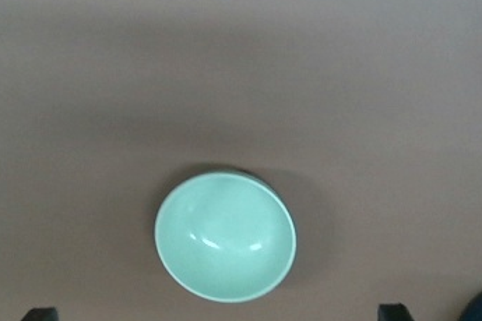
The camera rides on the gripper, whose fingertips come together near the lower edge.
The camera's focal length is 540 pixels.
> How much more must the gripper move forward for its fingers to be level with the mint-green bowl @ (x=227, y=235)? Reply in plain English.
The gripper's remaining advance to be level with the mint-green bowl @ (x=227, y=235) is 39.0 centimetres.
